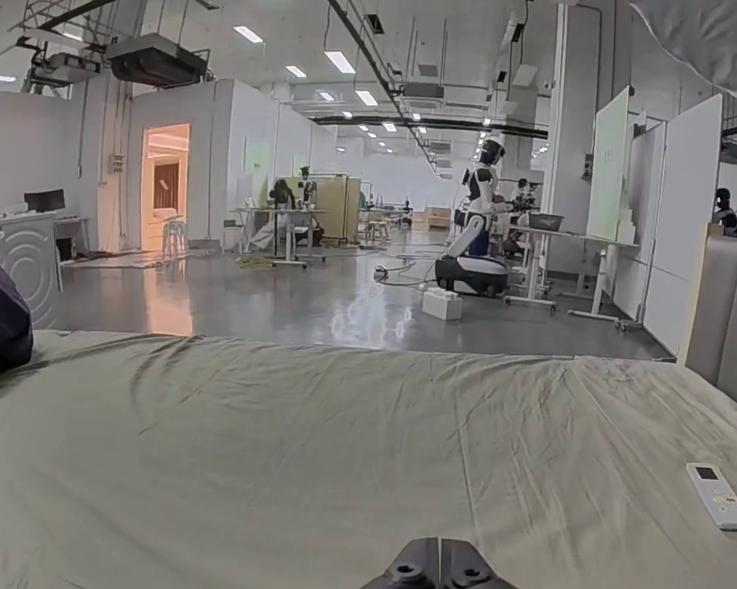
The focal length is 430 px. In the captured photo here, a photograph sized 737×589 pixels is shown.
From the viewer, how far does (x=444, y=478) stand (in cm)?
49.2

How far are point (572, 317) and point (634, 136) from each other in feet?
6.341

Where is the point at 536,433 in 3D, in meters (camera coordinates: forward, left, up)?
(0.596, -0.253, -0.210)

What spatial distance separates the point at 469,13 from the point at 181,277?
19.736ft

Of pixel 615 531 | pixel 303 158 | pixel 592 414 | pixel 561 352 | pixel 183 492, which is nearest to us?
pixel 615 531

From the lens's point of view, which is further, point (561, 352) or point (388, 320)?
point (388, 320)

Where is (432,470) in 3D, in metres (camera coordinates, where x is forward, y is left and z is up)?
(0.512, -0.078, -0.223)

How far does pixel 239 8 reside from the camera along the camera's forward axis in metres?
6.212

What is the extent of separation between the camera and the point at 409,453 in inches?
21.69

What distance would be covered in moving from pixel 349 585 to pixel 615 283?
14.030ft

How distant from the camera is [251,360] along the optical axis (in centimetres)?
90.3

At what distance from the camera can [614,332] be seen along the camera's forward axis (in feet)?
9.994

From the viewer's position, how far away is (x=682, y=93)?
5.264 m

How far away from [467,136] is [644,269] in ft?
14.903

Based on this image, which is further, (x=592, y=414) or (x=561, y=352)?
(x=561, y=352)

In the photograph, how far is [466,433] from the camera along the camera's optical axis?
605mm

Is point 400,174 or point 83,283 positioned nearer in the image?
point 83,283

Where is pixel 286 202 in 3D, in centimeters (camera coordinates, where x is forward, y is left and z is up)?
(654.2, 127.9, 142.1)

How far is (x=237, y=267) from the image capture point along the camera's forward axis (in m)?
5.560

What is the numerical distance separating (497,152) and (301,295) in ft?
7.610

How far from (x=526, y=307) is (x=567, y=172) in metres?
2.511

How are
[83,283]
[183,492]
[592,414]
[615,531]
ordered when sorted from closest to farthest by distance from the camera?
[615,531], [183,492], [592,414], [83,283]

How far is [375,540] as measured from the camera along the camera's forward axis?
1.264 ft
